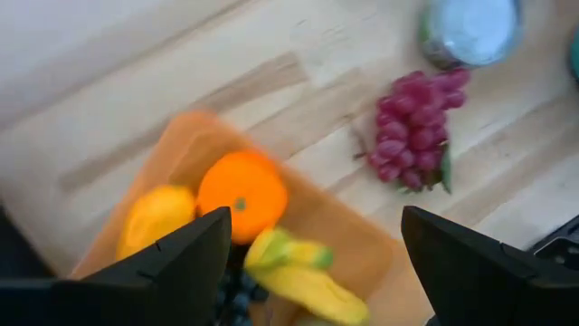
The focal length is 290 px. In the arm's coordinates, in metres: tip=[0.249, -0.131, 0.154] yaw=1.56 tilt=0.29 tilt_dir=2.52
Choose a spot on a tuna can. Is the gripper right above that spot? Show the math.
Tuna can: pixel (469, 27)
Spot straight below the gripper: (278, 173)
Offset right in the image ≈ 0.176 m
Offset up in the image ≈ 0.126 m
Image right, in the arm's axes = (cos(yaw), sin(yaw)) = (cos(1.56), sin(1.56)) = (0.011, 1.000)
Image up, in the arm's axes = (-sin(yaw), cos(yaw)) = (-1.000, 0.011)
Move = offset right × image right + offset up × image up = 0.176 × (0.011, 1.000) + 0.126 × (-1.000, 0.011) = (-0.124, 0.177) m
Target = tip + move = (0.249, -0.131) + (-0.124, 0.177) = (0.125, 0.046) m
Distance to move = √((-0.124)² + 0.177²) = 0.216 m
Lined up (within 0.02 m)? 0.216 ≥ 0.02, so no
